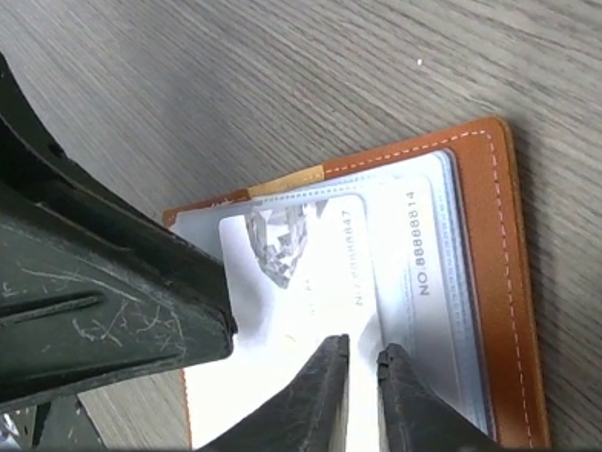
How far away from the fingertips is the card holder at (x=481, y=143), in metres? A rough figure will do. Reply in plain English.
About 0.06 m straight-line.
